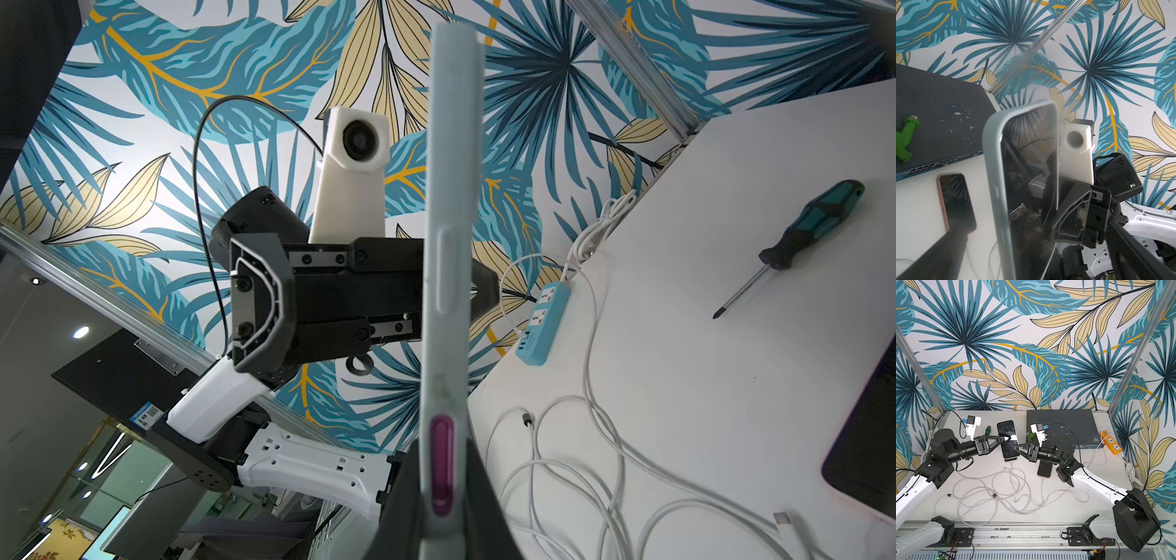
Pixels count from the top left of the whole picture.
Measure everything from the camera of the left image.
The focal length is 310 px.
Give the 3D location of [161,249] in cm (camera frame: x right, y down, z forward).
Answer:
(-56.0, -4.9, 63.0)

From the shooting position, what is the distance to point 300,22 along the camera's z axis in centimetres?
55.5

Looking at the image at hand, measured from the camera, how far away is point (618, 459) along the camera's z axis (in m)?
0.35

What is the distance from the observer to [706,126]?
58.0 centimetres

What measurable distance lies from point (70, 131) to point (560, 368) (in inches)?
37.35

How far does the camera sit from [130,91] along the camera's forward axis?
558 millimetres

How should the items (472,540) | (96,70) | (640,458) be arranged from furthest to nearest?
1. (96,70)
2. (640,458)
3. (472,540)

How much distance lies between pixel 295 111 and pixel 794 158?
763 mm

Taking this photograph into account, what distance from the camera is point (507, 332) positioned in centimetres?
74.8

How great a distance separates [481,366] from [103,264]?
815 millimetres

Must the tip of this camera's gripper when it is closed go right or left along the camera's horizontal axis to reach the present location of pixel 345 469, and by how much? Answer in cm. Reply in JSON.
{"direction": "left", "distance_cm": 12.7}

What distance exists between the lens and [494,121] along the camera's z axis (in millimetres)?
633

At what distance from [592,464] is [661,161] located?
615 millimetres

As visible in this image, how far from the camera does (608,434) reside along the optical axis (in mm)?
385

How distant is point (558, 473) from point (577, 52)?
0.69 metres

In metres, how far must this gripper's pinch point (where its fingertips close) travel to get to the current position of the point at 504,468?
0.46

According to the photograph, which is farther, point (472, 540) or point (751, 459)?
point (751, 459)

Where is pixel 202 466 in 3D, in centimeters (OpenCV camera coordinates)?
(-27.7, 20.8, 36.7)

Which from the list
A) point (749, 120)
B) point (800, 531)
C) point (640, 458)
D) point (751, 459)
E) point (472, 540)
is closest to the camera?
point (472, 540)

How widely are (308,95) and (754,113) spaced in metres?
0.76

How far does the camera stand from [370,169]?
20.9cm

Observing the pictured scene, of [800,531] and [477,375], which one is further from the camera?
[477,375]

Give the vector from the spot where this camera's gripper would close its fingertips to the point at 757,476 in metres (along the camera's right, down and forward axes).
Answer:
(0.264, 0.106, 0.167)

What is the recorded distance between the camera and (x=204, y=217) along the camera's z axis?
0.62 m

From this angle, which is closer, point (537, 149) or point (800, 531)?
point (800, 531)

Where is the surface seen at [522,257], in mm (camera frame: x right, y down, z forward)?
(183, -39, 705)

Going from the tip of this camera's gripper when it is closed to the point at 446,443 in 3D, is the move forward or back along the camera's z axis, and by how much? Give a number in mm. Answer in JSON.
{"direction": "back", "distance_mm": 28}
